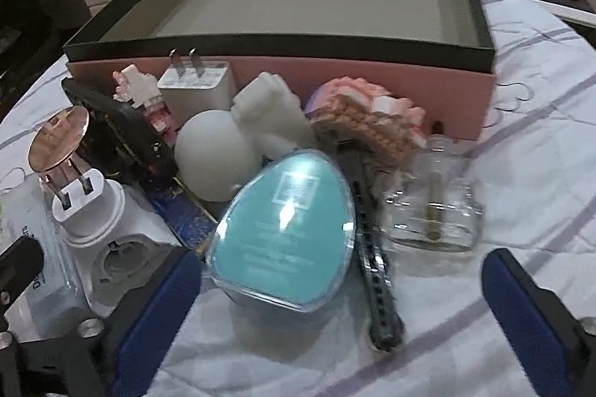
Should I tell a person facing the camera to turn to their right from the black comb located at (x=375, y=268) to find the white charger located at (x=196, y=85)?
yes
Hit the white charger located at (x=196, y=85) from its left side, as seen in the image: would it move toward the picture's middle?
yes
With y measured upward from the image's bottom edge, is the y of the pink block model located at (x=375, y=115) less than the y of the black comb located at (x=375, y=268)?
no
